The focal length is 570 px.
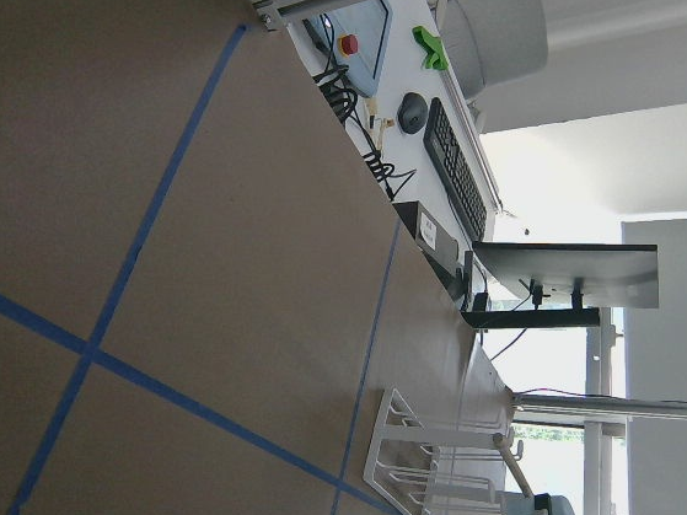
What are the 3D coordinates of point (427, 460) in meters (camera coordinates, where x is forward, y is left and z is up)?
(0.930, -0.137, -0.333)

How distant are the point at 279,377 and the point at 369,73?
59.4cm

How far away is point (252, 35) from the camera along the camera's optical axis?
1.892 feet

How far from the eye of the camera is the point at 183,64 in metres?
0.493

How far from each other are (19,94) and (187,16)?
0.603 feet

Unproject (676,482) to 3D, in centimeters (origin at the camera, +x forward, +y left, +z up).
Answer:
(215.0, -127.6, -86.2)

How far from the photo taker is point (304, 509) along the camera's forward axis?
61.3 cm

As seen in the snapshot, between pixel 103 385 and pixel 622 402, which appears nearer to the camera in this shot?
pixel 103 385

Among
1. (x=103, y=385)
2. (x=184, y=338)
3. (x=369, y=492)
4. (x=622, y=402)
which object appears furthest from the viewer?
(x=622, y=402)

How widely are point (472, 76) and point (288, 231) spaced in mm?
1743

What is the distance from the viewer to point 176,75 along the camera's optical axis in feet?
1.591

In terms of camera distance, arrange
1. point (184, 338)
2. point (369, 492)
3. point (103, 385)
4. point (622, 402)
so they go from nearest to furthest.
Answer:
point (103, 385)
point (184, 338)
point (369, 492)
point (622, 402)

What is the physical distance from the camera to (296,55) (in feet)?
2.118

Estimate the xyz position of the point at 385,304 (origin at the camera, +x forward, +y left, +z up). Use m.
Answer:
(0.819, -0.060, -0.067)

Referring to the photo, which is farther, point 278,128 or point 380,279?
point 380,279

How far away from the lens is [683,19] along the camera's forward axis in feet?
6.966

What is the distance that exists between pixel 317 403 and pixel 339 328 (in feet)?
0.324

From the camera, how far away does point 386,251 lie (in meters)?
0.832

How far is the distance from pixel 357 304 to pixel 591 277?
0.604 meters

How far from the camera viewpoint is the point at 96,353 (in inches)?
15.83

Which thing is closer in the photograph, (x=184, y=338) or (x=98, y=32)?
(x=98, y=32)

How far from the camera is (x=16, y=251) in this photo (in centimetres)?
35.7

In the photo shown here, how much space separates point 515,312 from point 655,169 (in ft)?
5.013
